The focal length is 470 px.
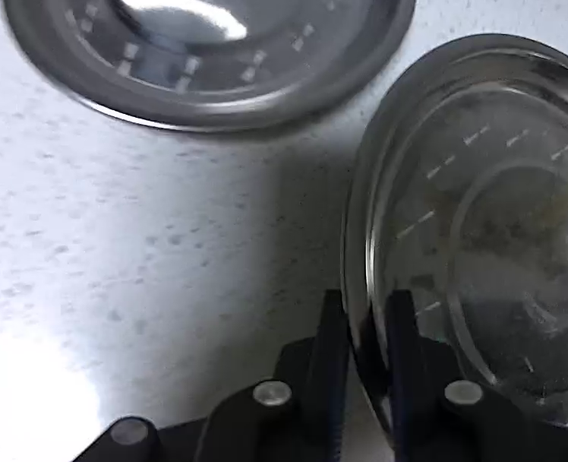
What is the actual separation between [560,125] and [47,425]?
0.209 m

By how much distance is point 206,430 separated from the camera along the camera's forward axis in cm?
7.3

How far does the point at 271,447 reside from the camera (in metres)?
0.074

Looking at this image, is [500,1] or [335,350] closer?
[335,350]

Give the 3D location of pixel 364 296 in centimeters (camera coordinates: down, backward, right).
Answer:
(1.7, -11.5, 2.0)

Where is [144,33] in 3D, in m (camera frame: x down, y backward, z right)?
(-0.068, -0.151, -0.052)

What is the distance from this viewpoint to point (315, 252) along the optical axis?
0.500ft

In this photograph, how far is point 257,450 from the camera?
69 millimetres

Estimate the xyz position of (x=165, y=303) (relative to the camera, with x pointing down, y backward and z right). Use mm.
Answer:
(22, -138, -36)

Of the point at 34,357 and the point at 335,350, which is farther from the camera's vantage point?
the point at 34,357

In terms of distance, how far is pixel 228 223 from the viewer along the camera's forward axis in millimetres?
147

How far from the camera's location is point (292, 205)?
0.154 m

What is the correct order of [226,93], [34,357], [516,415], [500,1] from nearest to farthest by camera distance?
[516,415] → [34,357] → [226,93] → [500,1]

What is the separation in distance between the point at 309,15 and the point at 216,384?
13.7cm

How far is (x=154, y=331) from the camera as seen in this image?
136mm

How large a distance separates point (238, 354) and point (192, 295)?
2.3 cm

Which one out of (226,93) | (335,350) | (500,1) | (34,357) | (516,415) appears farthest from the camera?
(500,1)

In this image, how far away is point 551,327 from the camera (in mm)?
142

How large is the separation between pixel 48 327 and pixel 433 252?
0.119m

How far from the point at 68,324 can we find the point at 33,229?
31 mm

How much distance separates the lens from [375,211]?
0.404 feet

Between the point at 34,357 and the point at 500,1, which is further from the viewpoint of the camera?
the point at 500,1

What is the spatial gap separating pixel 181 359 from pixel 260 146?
0.074m
